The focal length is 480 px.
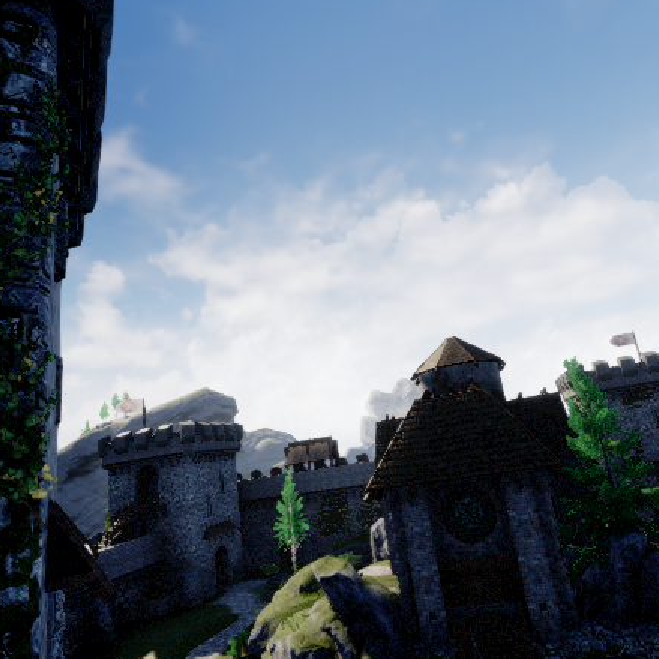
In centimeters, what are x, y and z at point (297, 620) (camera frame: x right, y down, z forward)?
(-123, 1260, 2122)

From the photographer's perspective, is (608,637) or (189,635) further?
(189,635)

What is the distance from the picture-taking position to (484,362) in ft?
100

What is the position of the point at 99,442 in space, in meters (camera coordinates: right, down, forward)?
(-24.39, 12.13, 54.33)

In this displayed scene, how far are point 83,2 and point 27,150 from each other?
10.4ft

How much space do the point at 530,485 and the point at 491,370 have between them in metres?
14.7

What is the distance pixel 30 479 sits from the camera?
21.0ft

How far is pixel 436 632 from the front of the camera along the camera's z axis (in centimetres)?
1684

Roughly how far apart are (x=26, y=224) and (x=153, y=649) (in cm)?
3979

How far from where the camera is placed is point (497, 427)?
715 inches

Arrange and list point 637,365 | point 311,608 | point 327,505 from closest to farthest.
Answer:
point 311,608
point 637,365
point 327,505

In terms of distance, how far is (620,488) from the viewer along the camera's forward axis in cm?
1715

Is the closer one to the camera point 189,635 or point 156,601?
point 189,635

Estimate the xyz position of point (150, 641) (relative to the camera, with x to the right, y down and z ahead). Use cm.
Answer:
(-1345, 2398, 3868)

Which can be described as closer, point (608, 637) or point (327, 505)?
point (608, 637)

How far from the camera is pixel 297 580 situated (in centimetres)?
2658

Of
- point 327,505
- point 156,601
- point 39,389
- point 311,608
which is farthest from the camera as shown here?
point 327,505

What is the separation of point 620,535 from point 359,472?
141ft

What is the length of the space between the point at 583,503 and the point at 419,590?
7256 millimetres

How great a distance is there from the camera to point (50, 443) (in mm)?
8980

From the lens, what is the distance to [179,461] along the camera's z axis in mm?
51673

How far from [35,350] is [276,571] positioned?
54.2 metres

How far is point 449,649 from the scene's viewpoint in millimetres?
16520
